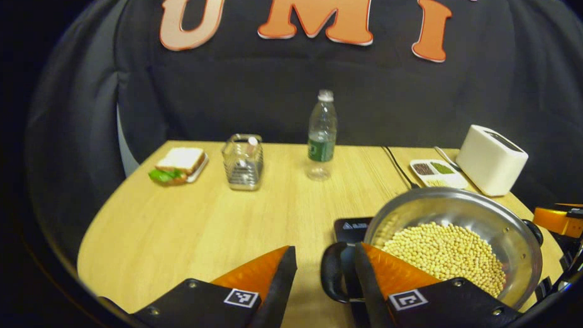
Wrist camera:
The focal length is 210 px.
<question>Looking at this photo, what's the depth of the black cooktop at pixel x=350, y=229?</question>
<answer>28.1 cm from the camera.</answer>
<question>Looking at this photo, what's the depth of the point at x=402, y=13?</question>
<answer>41.2 cm from the camera.</answer>
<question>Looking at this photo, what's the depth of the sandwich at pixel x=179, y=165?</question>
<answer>45.1 cm from the camera.</answer>
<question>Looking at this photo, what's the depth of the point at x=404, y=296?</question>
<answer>6.3 cm from the camera.</answer>
